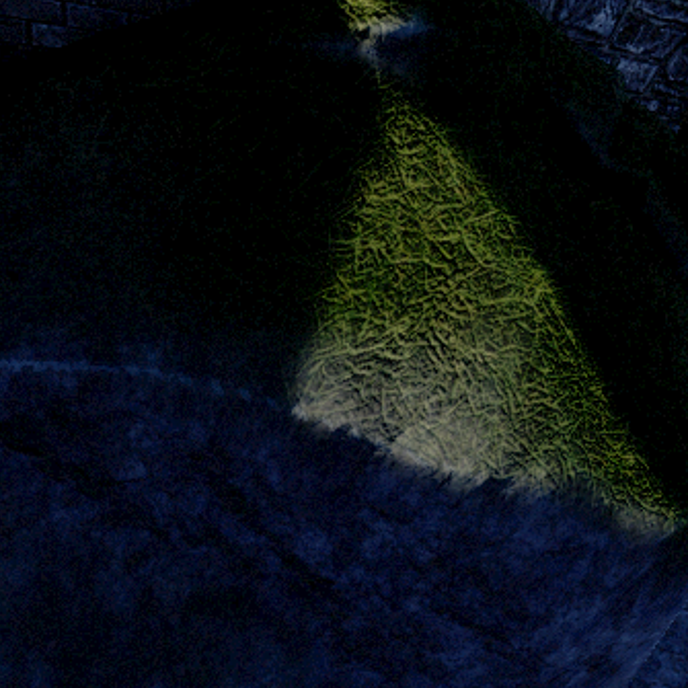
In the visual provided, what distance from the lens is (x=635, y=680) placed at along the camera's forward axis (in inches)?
259

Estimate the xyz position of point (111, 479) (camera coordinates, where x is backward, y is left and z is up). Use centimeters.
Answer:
(-360, 117, -72)

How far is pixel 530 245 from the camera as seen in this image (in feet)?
10.9

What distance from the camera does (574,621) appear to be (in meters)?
3.57

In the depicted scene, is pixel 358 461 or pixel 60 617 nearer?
pixel 358 461

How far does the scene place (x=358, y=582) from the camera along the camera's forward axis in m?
3.55

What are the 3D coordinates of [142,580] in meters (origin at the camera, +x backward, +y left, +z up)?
(-3.80, 1.08, -1.32)

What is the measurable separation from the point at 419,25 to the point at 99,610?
3.57 m

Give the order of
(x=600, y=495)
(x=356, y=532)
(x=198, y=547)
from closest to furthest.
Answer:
(x=600, y=495), (x=356, y=532), (x=198, y=547)

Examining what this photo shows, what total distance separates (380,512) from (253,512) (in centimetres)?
69

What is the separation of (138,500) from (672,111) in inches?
210

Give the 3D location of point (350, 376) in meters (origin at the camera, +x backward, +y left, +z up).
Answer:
(-3.21, -0.05, -0.17)

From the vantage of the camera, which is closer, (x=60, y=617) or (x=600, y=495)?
(x=600, y=495)

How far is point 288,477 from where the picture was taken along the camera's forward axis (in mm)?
3400

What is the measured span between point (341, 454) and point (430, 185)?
4.61 ft

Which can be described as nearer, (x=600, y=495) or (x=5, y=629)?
(x=600, y=495)

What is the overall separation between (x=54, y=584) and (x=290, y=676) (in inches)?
55.7

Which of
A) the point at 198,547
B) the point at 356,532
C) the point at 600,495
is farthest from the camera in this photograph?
the point at 198,547

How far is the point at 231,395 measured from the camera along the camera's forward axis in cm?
322

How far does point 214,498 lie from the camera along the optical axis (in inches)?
140

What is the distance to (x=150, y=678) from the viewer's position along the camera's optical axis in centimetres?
394

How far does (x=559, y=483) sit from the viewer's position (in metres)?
3.15

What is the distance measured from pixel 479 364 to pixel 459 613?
1.45 meters
